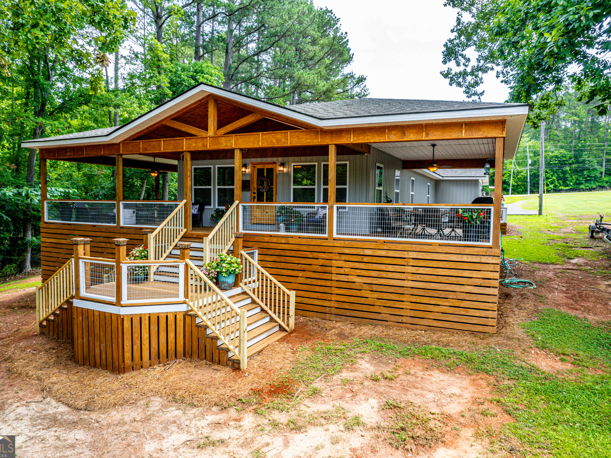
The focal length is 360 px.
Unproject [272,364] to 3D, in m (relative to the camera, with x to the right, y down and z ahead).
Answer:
(-0.57, 2.30, 6.02)

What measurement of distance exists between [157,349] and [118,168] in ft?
21.5

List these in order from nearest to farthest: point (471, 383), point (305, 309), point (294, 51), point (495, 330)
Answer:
point (471, 383), point (495, 330), point (305, 309), point (294, 51)

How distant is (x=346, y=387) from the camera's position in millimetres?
5272

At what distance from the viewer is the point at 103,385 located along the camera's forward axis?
218 inches

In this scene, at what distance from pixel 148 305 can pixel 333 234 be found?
4207 mm

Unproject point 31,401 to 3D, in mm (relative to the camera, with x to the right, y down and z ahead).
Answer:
(-4126, 2604, 5191)

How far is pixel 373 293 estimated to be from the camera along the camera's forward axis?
7.99 metres

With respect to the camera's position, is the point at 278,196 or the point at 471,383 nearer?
the point at 471,383

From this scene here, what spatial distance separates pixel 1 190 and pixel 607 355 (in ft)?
62.9

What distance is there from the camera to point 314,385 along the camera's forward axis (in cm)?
534

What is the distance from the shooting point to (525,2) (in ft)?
33.3

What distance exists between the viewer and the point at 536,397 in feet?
16.2

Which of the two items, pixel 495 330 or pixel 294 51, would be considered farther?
pixel 294 51

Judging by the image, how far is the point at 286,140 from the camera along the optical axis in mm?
8620

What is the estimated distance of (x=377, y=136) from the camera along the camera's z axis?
7.87 metres

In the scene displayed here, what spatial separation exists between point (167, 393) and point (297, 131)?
6.13 metres

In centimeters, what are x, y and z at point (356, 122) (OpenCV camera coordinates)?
(109, -227, 767)

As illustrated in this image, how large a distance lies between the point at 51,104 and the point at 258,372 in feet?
58.8

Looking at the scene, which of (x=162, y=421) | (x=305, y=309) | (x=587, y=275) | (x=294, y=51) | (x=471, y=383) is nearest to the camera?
(x=162, y=421)

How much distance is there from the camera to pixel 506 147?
10.7m

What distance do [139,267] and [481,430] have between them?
6480 mm

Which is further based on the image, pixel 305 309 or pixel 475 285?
pixel 305 309
